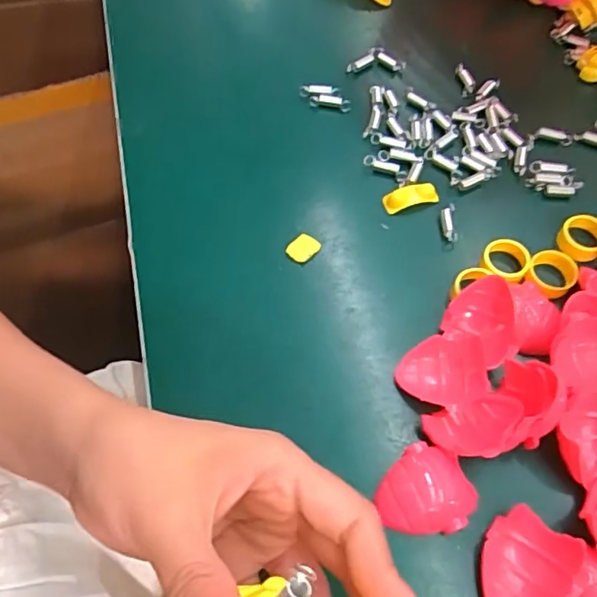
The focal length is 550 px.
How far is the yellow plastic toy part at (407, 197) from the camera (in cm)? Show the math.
Opposite edges: (382, 204), (436, 190)
Actual span ≈ 3.4 cm
Span in pixels = √((436 - 382)² + (204 - 190)²) = 56 px
Distance from the camera = focal length · actual span / span in pixels = 550 · 3.4 / 56 = 33.4 cm
